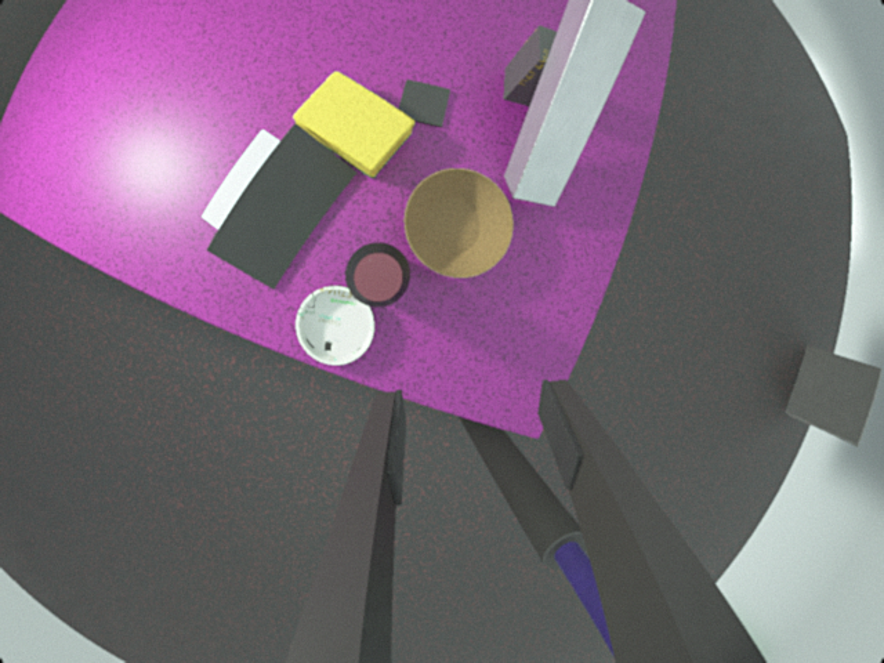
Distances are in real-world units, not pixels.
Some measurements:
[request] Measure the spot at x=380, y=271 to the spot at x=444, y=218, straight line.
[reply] Approximately 6.5 inches
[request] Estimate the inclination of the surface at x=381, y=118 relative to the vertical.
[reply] Approximately 90°
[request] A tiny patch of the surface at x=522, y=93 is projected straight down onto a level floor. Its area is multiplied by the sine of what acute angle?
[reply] Approximately 0°
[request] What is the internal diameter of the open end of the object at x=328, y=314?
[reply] Approximately 2.9 inches
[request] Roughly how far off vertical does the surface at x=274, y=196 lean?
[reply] Approximately 63°
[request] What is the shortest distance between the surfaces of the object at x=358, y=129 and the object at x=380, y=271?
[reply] Approximately 2.9 inches
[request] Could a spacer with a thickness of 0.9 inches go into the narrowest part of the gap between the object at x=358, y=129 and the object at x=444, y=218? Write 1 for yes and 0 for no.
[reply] 1
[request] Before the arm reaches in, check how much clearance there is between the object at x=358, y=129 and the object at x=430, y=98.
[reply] Approximately 0.2 inches
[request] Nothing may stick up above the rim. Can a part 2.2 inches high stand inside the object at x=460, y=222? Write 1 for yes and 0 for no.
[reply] 0
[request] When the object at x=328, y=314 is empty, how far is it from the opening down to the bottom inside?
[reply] Approximately 0.7 inches
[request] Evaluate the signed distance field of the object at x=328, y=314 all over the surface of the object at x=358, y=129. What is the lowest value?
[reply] Approximately 4.6 inches
